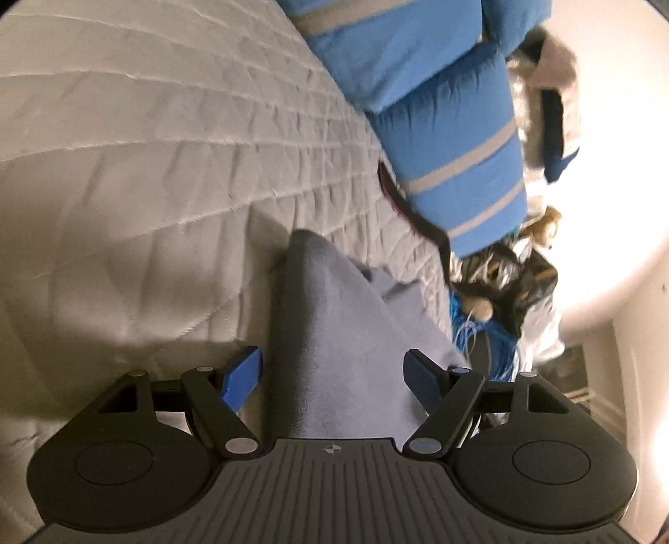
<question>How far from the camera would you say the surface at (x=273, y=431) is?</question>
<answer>That's 14.3 cm.</answer>
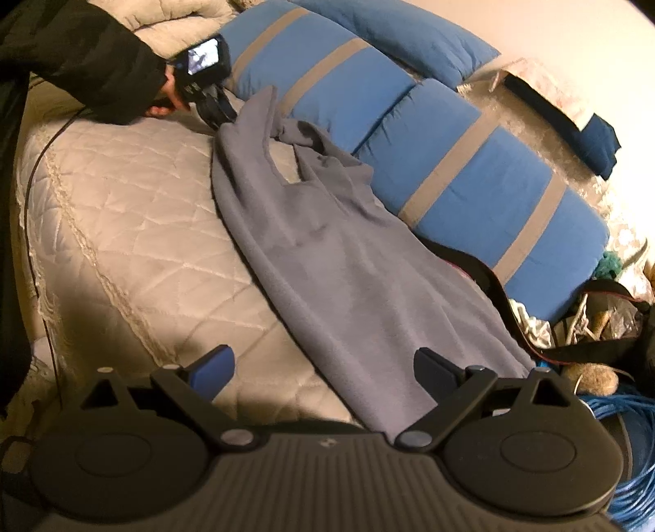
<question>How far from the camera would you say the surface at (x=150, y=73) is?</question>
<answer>That's 29.1 cm.</answer>
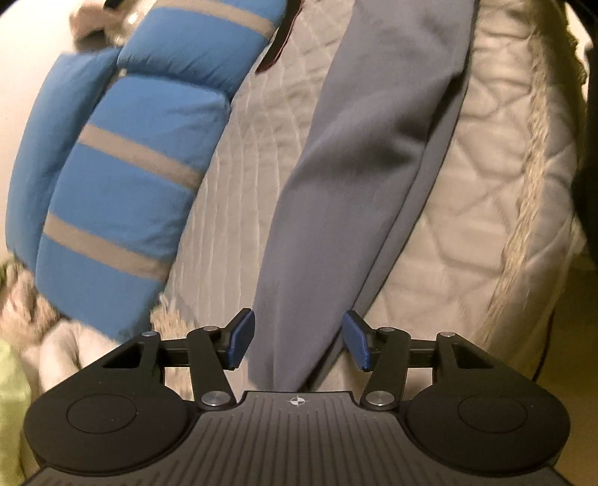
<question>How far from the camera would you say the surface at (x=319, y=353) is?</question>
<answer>That's 19.2 cm.</answer>
